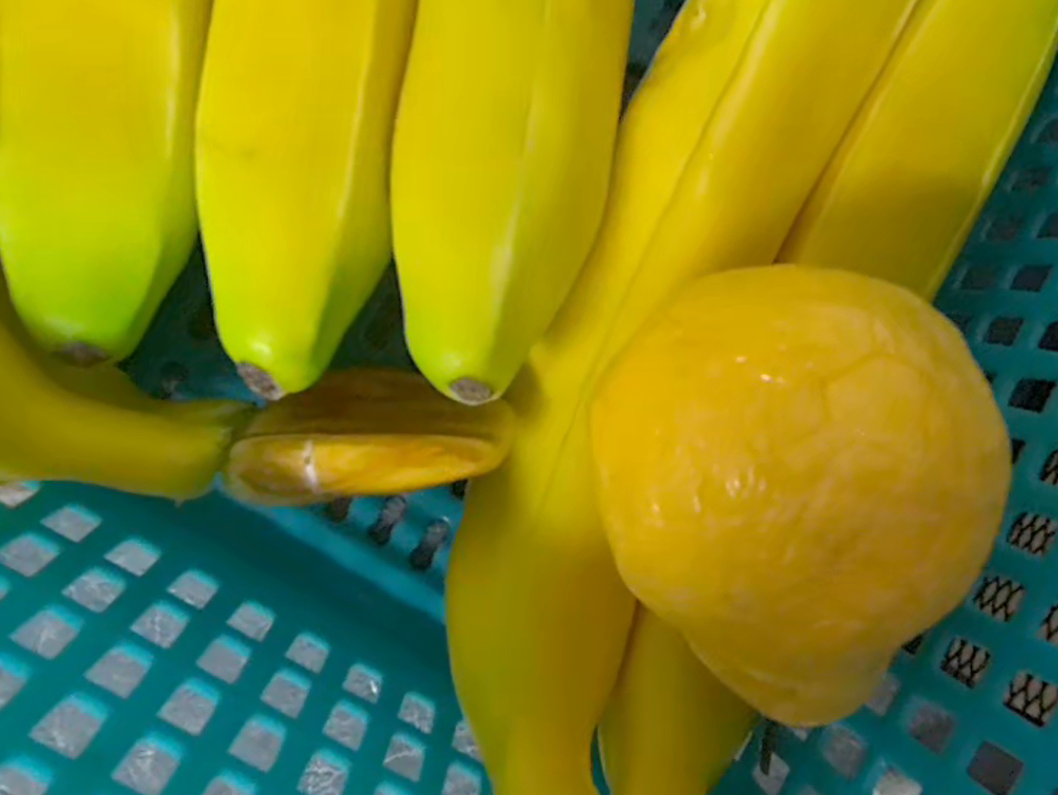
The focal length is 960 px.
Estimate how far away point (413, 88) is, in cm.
14.2
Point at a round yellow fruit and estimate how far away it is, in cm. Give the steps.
Position in the image: (793, 418)
Endpoints: (649, 323), (948, 610)
Apparent size = √((948 − 649)² + (610 − 323)²) = 414 px
Physical size ≈ 5.1 cm
Depth = focal length × physical size / apparent size = 960 × 5.1 / 414 = 11.8 cm
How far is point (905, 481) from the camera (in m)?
0.113
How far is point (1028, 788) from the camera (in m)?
0.126
